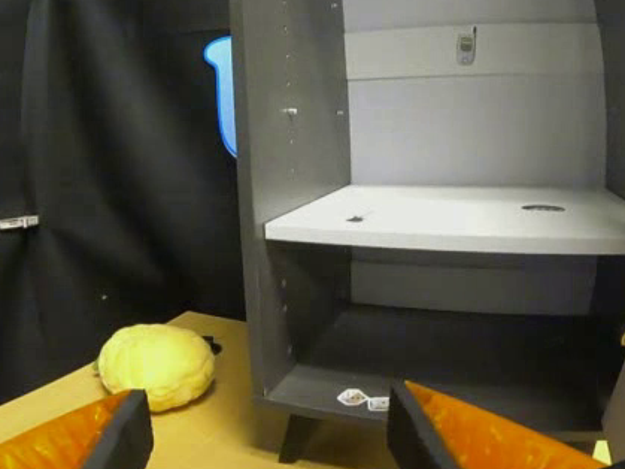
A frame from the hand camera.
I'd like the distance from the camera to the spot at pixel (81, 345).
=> The camera is 108.2 cm from the spot at pixel (81, 345).
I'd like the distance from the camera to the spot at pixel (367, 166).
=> The camera is 63.0 cm from the spot at pixel (367, 166).
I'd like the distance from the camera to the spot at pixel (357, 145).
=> The camera is 62.7 cm from the spot at pixel (357, 145).
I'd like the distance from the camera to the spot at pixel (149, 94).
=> The camera is 88.2 cm from the spot at pixel (149, 94).
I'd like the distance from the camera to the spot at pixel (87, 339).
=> The camera is 108.1 cm from the spot at pixel (87, 339).
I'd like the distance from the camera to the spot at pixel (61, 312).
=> The camera is 105.4 cm from the spot at pixel (61, 312).
